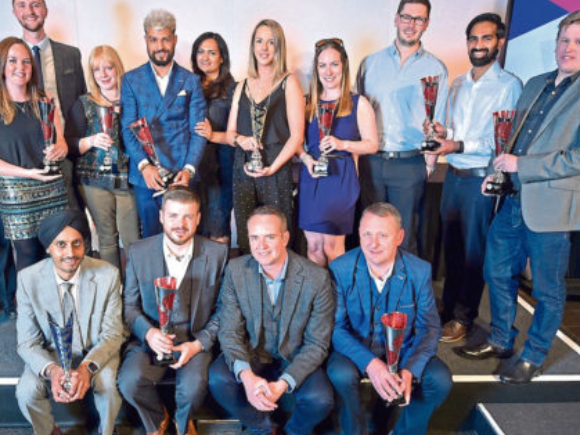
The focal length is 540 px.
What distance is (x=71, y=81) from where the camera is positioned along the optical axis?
11.7 feet

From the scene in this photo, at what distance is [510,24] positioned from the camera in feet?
15.8

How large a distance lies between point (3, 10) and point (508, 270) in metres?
4.56

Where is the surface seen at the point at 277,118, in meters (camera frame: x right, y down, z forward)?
(-0.08, -0.58, 3.23)

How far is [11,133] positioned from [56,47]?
0.83 meters

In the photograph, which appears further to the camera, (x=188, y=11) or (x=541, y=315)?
(x=188, y=11)

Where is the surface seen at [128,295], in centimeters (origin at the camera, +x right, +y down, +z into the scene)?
(-85, 41, 276)

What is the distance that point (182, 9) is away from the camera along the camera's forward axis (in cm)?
479

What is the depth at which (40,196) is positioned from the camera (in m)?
3.06

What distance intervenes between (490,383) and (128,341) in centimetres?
193

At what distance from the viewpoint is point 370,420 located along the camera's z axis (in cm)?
290

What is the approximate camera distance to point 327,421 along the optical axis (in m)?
2.92

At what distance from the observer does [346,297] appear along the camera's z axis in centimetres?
266

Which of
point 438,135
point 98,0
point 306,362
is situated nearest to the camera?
point 306,362

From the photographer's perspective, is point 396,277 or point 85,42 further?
point 85,42

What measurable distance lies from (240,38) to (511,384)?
3567 mm

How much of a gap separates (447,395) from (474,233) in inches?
38.5

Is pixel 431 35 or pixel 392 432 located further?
pixel 431 35

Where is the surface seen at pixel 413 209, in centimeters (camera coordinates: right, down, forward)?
(75, -4, 337)

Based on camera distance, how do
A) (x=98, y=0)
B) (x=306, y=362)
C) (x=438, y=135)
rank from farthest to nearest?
(x=98, y=0) > (x=438, y=135) > (x=306, y=362)

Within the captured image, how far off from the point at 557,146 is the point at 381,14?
2.77m

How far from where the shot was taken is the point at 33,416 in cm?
249

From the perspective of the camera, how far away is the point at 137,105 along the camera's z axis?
322 cm
